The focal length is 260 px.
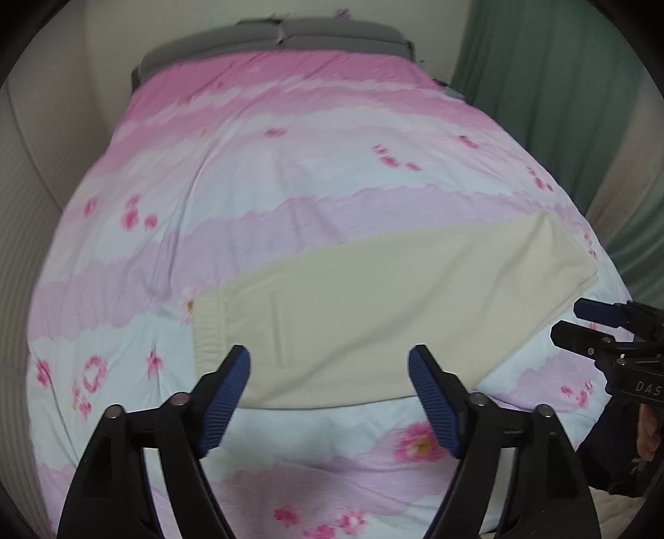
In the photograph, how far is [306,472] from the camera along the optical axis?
243mm

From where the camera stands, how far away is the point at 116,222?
14.48 inches

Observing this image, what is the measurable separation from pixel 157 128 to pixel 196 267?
0.648 metres

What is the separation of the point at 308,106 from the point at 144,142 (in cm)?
52.6

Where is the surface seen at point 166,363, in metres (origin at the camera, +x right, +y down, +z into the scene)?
(-0.227, 0.115, 0.293)

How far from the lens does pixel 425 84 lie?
89.6 centimetres

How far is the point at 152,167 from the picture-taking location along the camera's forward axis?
1.530 ft

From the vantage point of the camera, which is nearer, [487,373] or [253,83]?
[487,373]

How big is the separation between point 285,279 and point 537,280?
1.595 feet

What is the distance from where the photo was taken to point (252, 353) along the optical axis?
280 millimetres

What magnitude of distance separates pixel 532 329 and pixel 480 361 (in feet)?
0.478

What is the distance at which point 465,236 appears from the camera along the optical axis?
415 millimetres

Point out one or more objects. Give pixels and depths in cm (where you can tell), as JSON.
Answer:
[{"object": "green curtain", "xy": [560, 103]}, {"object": "bedspread", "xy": [291, 166], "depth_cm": 45.0}]

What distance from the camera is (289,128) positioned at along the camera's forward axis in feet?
1.755

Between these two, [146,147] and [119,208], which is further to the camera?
[146,147]

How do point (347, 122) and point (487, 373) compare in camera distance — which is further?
point (347, 122)

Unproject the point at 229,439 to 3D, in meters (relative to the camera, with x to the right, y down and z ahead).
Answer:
(-0.122, 0.195, 0.255)

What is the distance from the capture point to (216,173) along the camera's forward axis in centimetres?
43.5
